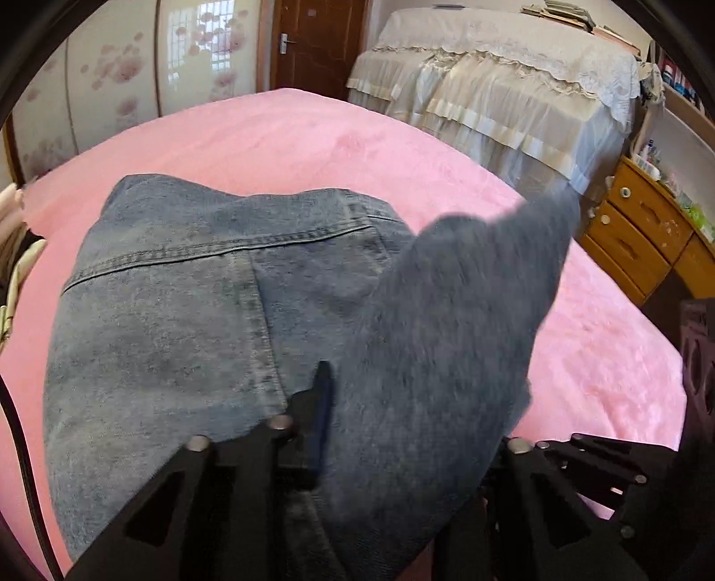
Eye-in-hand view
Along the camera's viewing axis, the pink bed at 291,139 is 0.430 meters out.
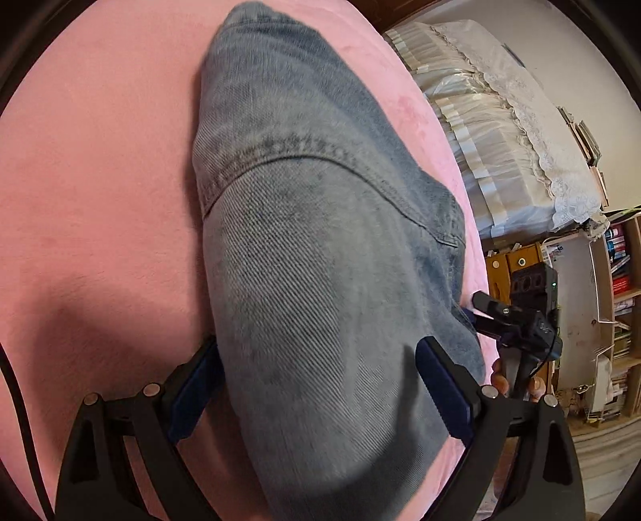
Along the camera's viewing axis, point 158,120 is 0.088 meters out.
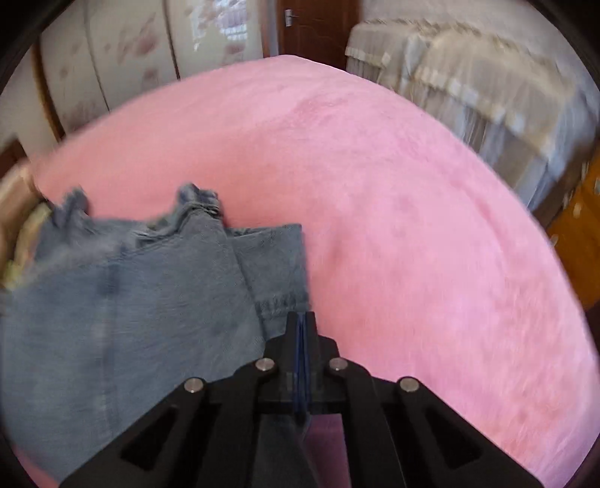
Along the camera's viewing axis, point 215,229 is 0.145 meters out.
